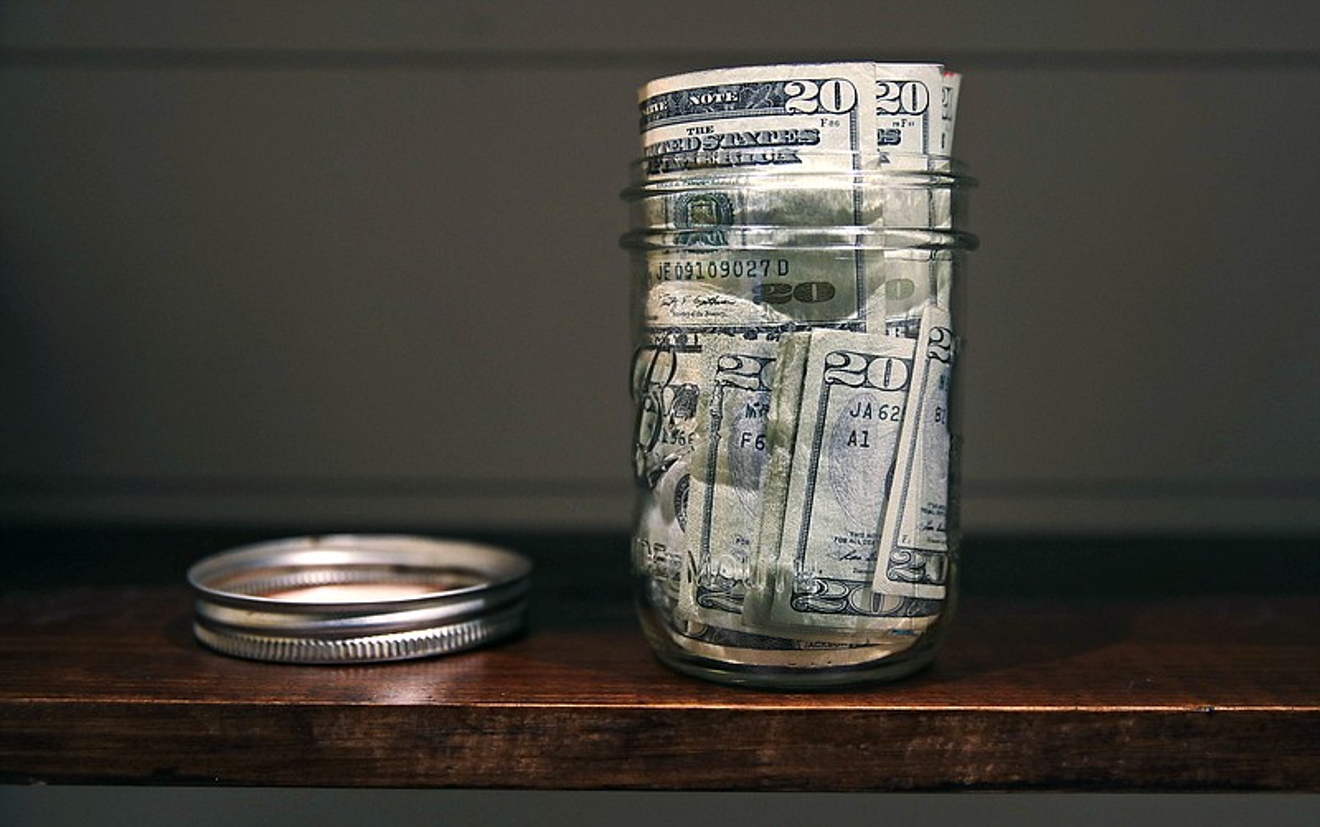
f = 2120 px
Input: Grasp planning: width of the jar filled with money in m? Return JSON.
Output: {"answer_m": 0.079}
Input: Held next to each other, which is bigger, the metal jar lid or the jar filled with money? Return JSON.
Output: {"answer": "jar filled with money"}
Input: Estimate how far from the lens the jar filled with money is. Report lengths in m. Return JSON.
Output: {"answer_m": 0.514}
